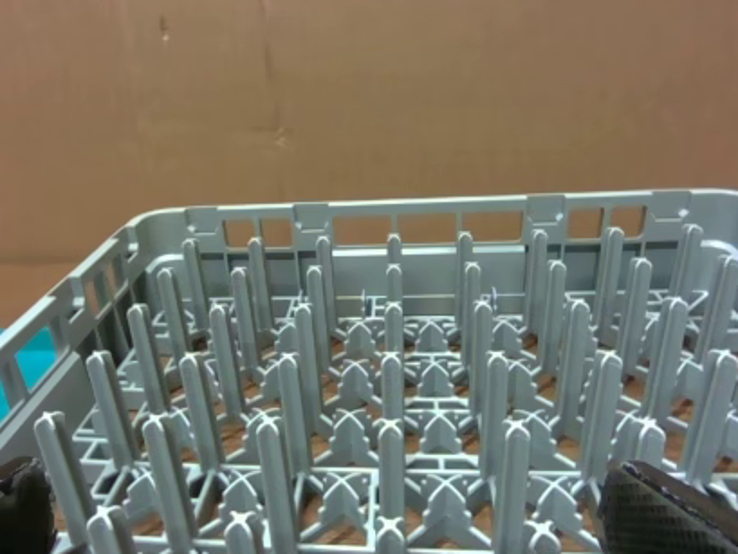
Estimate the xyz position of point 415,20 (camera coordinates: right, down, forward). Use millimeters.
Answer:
(42, -231, 529)

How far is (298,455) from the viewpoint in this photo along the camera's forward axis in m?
0.322

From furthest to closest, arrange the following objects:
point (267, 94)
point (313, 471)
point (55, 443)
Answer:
point (267, 94) > point (313, 471) > point (55, 443)

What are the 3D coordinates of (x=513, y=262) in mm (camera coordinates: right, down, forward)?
(115, -12, 479)

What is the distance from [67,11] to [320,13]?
24.9 centimetres

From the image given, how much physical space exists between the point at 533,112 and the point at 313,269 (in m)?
0.278

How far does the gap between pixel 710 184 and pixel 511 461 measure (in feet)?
1.506

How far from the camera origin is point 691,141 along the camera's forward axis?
1.843ft

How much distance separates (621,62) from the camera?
0.536 metres

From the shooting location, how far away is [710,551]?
0.073m

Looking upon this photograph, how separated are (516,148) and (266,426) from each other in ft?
1.380

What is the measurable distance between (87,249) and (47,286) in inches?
2.61

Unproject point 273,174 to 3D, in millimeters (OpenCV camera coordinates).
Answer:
(-99, -106, 597)

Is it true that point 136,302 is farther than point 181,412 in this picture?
Yes

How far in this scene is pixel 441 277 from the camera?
0.485 metres

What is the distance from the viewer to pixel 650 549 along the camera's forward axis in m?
0.085

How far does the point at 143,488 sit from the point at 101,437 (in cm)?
6.8

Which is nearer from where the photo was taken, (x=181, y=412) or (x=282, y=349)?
(x=181, y=412)

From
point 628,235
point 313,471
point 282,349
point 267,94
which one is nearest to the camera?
point 313,471

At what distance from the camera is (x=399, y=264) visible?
47.7 cm

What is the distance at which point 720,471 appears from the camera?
0.331m

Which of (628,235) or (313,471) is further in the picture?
(628,235)

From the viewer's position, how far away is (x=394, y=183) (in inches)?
23.40
